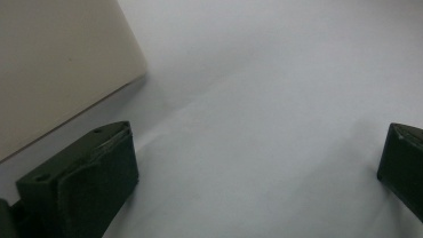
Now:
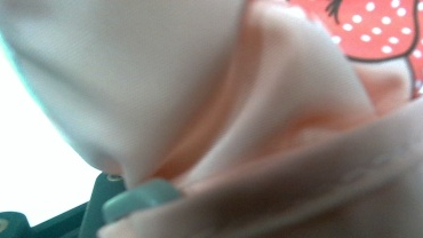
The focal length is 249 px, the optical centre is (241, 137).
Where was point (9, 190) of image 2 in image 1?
out of view
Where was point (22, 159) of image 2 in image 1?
out of view
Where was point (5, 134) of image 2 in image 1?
out of view
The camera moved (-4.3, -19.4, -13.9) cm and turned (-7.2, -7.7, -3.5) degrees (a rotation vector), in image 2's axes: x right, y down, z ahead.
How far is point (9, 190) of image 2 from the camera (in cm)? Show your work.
Match in image 1: out of view, so can't triangulate
Depth by eye ≈ 29.3 cm
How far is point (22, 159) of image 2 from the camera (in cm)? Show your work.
Match in image 1: out of view, so can't triangulate
Depth by eye ≈ 30.1 cm
